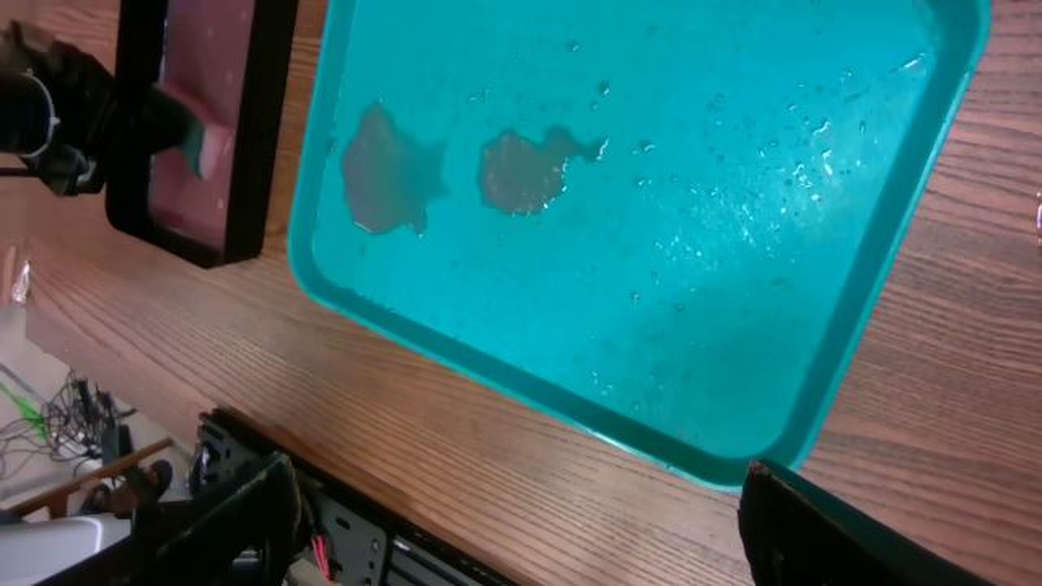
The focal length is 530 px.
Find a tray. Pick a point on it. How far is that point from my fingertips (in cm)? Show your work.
Where the fingertips would meet: at (515, 485), depth ≈ 9.5 cm
Tray: at (612, 181), depth ≈ 33.2 cm
Forward = object depth − fingertip depth = 33.2 − 9.5 = 23.7 cm
Right of the fingertips ≈ 6.1 cm
Down from the fingertips ≈ -10.4 cm
Distance = √(forward² + right² + down²) = √(23.7² + 6.1² + (-10.4)²) = 26.6 cm
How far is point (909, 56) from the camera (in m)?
0.261
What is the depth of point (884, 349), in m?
0.277
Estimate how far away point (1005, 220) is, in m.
0.251
